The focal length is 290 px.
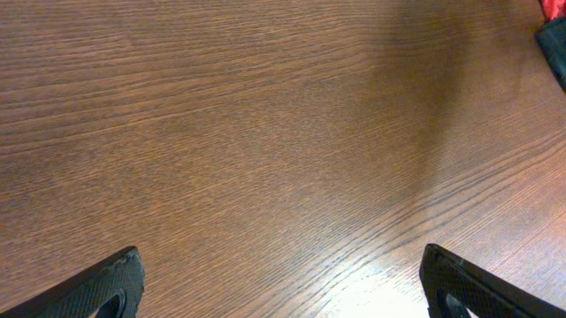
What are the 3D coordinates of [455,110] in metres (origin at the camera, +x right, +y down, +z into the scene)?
(0.187, -0.053, 0.310)

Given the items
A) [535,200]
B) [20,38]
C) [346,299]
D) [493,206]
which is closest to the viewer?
[20,38]

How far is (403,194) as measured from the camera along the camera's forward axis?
263 mm

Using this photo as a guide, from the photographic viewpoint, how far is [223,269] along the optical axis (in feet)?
0.625

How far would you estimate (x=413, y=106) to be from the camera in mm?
286

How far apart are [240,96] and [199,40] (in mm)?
50

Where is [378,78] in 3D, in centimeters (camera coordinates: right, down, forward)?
(9.0, -7.8, 27.3)

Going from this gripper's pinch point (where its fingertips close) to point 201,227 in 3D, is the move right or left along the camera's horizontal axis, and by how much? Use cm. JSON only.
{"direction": "left", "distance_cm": 5.4}

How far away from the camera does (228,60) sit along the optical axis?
0.215m

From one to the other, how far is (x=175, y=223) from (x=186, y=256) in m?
0.023

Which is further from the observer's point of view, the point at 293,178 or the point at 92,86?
the point at 293,178

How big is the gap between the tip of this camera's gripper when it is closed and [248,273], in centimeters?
11.3

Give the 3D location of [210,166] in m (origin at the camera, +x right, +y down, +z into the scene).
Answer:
(-0.051, 0.005, 0.198)

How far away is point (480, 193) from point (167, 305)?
31.4 cm

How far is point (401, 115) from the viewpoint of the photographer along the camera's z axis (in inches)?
10.92

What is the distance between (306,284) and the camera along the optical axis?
21.2 cm

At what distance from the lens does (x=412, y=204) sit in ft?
0.869

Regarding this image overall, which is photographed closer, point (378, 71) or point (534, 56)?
point (378, 71)

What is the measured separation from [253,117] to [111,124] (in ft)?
0.306

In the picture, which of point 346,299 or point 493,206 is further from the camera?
point 493,206

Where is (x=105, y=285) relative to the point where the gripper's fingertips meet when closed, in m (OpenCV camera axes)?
(-0.046, 0.000, -0.020)

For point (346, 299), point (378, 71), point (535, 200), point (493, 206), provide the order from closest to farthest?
point (346, 299), point (378, 71), point (493, 206), point (535, 200)

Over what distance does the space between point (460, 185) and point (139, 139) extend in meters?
0.299

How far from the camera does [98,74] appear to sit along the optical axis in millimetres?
179

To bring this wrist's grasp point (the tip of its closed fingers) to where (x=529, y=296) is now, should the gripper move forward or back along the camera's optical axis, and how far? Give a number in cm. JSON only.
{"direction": "back", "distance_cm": 3.4}

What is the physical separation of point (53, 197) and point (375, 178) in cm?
23.0

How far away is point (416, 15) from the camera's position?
309mm
